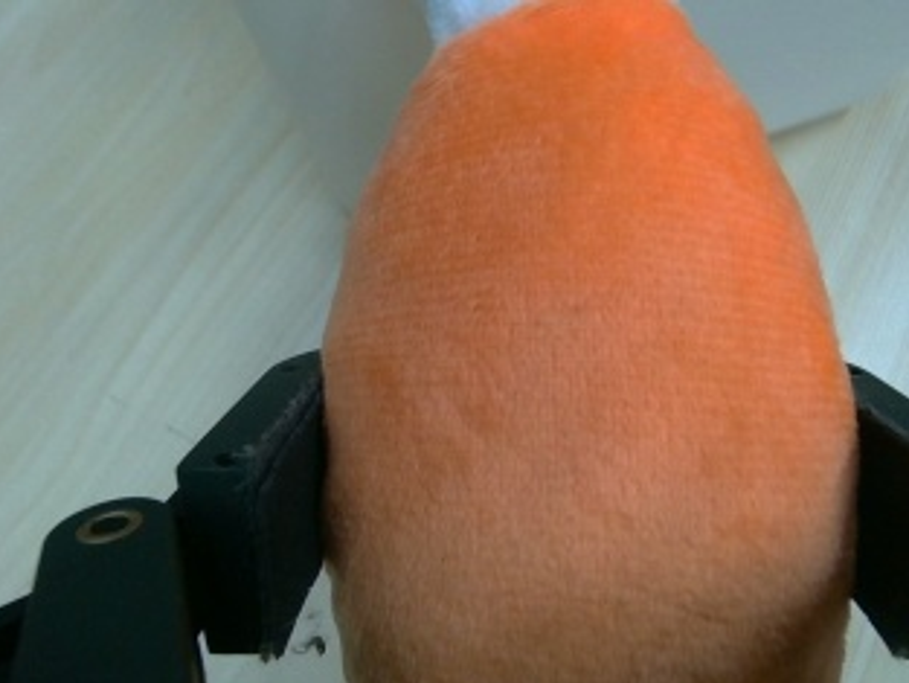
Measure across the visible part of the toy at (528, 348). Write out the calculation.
True span ≈ 6.0 cm
Edge pixels: (326, 348), (837, 348)
Span in pixels = 837 − 326 = 511 px
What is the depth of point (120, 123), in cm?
27.2
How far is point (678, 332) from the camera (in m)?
0.064
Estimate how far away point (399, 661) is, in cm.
6.6
